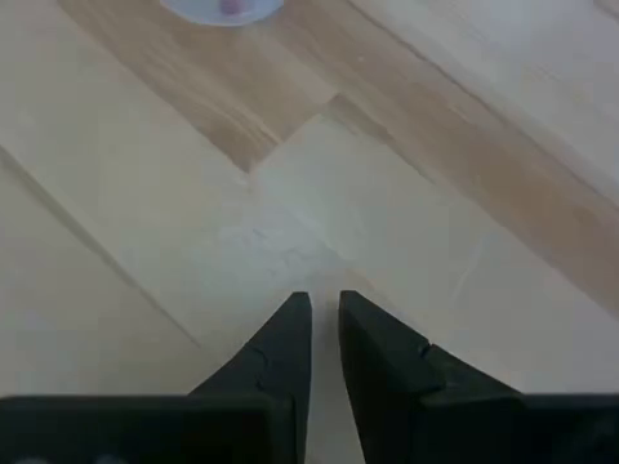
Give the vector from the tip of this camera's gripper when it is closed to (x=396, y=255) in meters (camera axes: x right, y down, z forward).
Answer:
(0.021, -0.012, 0.014)

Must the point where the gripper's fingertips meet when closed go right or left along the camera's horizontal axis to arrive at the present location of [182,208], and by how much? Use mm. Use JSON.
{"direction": "left", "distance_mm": 40}

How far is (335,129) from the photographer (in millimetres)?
135

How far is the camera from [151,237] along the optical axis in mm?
112

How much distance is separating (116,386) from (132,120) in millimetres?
75

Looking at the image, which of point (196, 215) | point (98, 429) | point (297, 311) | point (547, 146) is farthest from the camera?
point (547, 146)

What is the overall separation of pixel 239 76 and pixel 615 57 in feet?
0.478

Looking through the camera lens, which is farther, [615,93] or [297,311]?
[615,93]

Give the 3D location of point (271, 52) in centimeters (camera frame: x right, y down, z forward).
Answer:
(-1.3, -6.0, 14.1)

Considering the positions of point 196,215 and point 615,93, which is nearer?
point 196,215

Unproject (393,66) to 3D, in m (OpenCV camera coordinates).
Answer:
(0.029, -0.058, 0.148)

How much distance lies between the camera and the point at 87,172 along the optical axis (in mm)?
115

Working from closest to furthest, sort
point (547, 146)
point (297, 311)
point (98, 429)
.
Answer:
point (98, 429) < point (297, 311) < point (547, 146)

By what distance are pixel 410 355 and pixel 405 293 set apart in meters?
0.050

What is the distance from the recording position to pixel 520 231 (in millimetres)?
134

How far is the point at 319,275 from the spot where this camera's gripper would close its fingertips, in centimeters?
1.1

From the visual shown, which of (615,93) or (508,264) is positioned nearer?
(508,264)

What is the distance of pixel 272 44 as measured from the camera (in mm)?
142

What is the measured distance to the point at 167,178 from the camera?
0.119 meters

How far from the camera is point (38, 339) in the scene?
0.324ft

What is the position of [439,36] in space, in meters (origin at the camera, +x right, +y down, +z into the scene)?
(0.047, -0.072, 0.157)

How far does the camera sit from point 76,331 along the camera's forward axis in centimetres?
10.1

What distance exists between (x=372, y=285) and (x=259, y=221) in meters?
0.037

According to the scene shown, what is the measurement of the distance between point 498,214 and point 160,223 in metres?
0.102

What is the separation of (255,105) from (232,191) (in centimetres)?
3.1

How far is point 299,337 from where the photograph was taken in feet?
0.257

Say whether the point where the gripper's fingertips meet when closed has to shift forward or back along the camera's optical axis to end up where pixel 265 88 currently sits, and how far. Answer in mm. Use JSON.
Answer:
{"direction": "forward", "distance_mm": 26}
